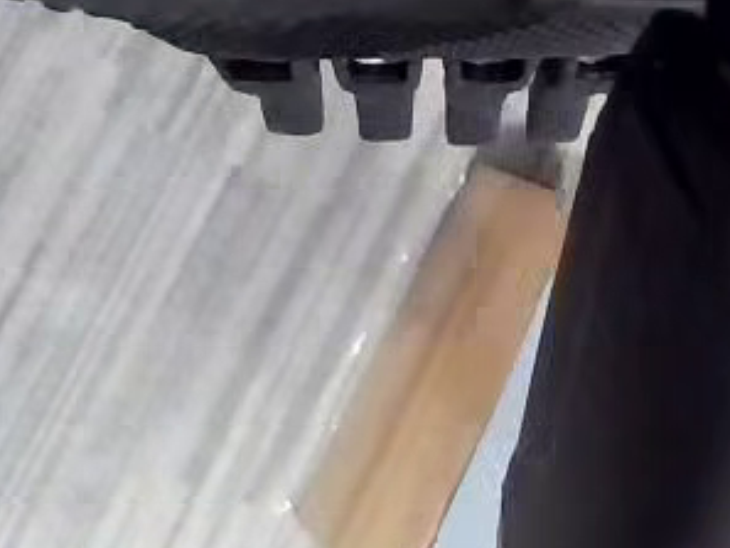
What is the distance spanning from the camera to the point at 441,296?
105.3cm

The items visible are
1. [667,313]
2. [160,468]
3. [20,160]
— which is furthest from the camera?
[160,468]

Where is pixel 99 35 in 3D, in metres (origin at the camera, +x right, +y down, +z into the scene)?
(-0.254, -0.230, 0.705)

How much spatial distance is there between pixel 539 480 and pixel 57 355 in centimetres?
85.3

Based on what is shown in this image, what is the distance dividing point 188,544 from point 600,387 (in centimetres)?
112.5

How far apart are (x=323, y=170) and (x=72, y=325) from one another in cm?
33.7

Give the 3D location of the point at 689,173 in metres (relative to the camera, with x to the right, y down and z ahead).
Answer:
(0.021, -0.006, 0.045)

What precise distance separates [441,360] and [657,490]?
0.991m

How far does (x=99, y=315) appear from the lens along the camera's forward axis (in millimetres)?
848

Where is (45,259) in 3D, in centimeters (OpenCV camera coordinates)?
(-32.4, -1.8, 78.4)

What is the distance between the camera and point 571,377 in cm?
6.0

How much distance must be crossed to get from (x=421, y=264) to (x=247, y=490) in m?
0.409

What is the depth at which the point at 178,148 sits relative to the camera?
0.807 m

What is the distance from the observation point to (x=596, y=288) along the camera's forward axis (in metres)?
0.056

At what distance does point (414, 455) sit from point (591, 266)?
101.3 cm

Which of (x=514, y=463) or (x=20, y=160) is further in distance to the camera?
(x=20, y=160)

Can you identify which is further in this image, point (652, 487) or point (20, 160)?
point (20, 160)

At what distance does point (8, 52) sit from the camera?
0.668 m

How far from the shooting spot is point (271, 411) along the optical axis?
1076mm

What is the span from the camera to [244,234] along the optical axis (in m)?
0.911

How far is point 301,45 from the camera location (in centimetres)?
8.8

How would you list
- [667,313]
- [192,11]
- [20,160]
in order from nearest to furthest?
1. [667,313]
2. [192,11]
3. [20,160]

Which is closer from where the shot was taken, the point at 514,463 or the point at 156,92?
the point at 514,463
